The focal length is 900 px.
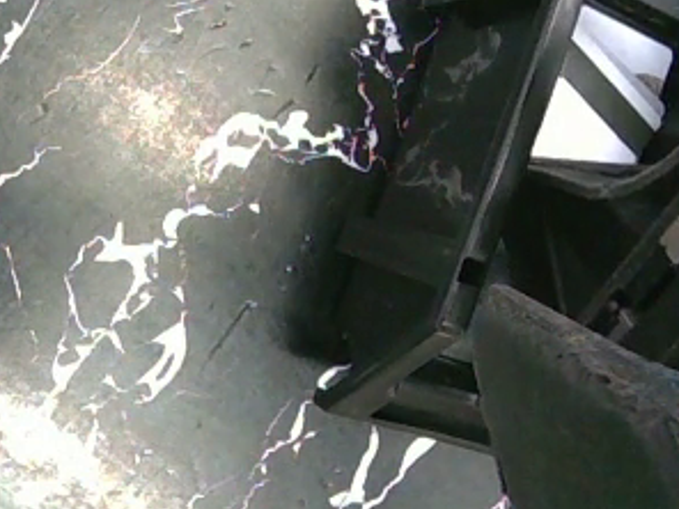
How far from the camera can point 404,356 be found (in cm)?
26.0

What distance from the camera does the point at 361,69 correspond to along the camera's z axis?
1.021 feet

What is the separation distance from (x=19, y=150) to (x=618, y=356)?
0.208 metres

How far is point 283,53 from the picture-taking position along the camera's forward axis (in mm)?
299

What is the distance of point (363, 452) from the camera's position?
0.334 meters

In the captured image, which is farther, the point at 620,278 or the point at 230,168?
the point at 230,168

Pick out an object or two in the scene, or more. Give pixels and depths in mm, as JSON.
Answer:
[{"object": "tray", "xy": [462, 159], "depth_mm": 270}]

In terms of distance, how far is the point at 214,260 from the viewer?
300mm

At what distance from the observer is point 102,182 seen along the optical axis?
0.923ft

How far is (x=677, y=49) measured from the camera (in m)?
0.356

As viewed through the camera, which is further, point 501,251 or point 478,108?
point 501,251

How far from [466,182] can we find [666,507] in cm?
17.6

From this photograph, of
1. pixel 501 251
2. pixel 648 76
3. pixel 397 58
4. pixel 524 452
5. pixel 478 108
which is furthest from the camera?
pixel 648 76

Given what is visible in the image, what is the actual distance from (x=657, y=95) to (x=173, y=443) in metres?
0.221

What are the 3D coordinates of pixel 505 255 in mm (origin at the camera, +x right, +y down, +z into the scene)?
(52, 0, 295)

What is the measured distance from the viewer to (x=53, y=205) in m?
0.276

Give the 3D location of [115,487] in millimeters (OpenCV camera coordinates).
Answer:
(-75, 78, 299)

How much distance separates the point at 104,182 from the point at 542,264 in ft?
0.451
